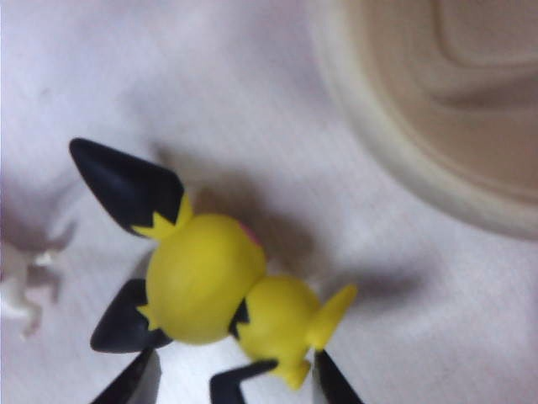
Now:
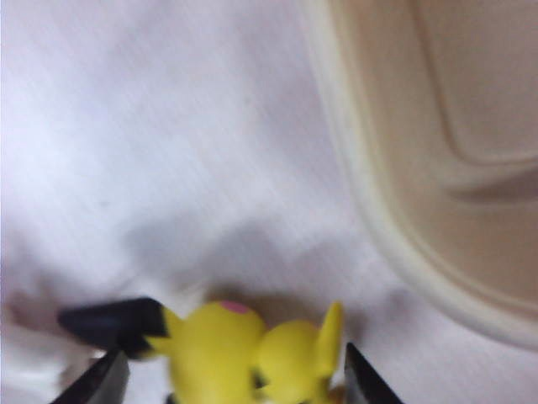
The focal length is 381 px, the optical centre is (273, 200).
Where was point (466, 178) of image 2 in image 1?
[453, 81]
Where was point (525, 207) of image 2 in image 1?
[510, 116]
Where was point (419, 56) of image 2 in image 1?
out of view
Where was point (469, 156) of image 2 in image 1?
[458, 57]
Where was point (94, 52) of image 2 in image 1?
out of view
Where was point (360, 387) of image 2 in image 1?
on the gripper
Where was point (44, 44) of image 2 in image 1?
out of view
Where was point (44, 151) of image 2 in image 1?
out of view
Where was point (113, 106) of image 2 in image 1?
out of view
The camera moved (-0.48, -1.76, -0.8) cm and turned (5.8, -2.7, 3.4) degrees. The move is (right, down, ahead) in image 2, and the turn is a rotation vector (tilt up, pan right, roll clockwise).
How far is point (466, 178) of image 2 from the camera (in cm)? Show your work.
Match in image 1: (453, 81)
Lens distortion: small
Corrected for the turn = (453, 81) rotated by (-5.8, 2.7, -3.4) degrees = (464, 109)
Shift in y = 109 - 178 = -69 px
Pixels from centre = 109 - 200 = -91 px
Depth = (focal length × move down - pixels from centre × move ahead) / shift = (381 × (-1.76) - (-91) × (-0.8)) / (-69) = (-670.56 - 72.8) / (-69) = -743.36 / (-69) = 10.8 cm
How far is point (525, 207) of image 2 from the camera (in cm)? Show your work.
Match in image 1: (510, 116)
Lens distortion: small
Corrected for the turn = (510, 116) rotated by (-5.8, 2.7, -3.4) degrees = (526, 139)
Shift in y = 139 - 207 = -68 px
Pixels from centre = 139 - 200 = -61 px
Depth = (focal length × move down - pixels from centre × move ahead) / shift = (381 × (-1.76) - (-61) × (-0.8)) / (-68) = (-670.56 - 48.8) / (-68) = -719.36 / (-68) = 10.6 cm
